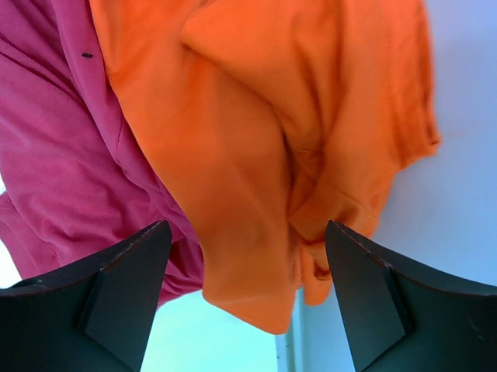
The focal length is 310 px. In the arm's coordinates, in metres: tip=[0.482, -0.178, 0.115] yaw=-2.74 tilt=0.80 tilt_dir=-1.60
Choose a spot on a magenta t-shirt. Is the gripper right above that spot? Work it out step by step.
Magenta t-shirt: pixel (54, 155)
Where the gripper would land: (224, 212)
Offset right in the picture ≈ -0.092 m
Offset up in the picture ≈ 0.035 m
Picture right, in the arm's axes = (cos(yaw), sin(yaw)) = (cos(-2.74), sin(-2.74)) = (-0.920, -0.391)
Picture up, in the arm's axes = (-sin(yaw), cos(yaw)) = (0.391, -0.920)
Move = offset right × picture right + offset up × picture up = -0.092 × (-0.920, -0.391) + 0.035 × (0.391, -0.920) = (0.098, 0.004) m
Goal = tip + move = (0.482, -0.178) + (0.098, 0.004) = (0.580, -0.174) m
Length of the move = √(0.098² + 0.004²) = 0.098 m
Lined up (within 0.02 m)? 0.098 ≥ 0.02, so no
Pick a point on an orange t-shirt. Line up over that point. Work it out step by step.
Orange t-shirt: pixel (256, 140)
Where the gripper would land: (224, 212)
Offset right in the picture ≈ 0.020 m
Offset up in the picture ≈ 0.042 m
Picture right, in the arm's axes = (cos(yaw), sin(yaw)) = (cos(-2.74), sin(-2.74)) = (-0.920, -0.391)
Picture up, in the arm's axes = (-sin(yaw), cos(yaw)) = (0.391, -0.920)
Move = offset right × picture right + offset up × picture up = 0.020 × (-0.920, -0.391) + 0.042 × (0.391, -0.920) = (-0.002, -0.046) m
Goal = tip + move = (0.482, -0.178) + (-0.002, -0.046) = (0.480, -0.224) m
Length of the move = √((-0.002)² + (-0.046)²) = 0.046 m
Lined up to begin with (within 0.02 m)? 0.046 ≥ 0.02, so no
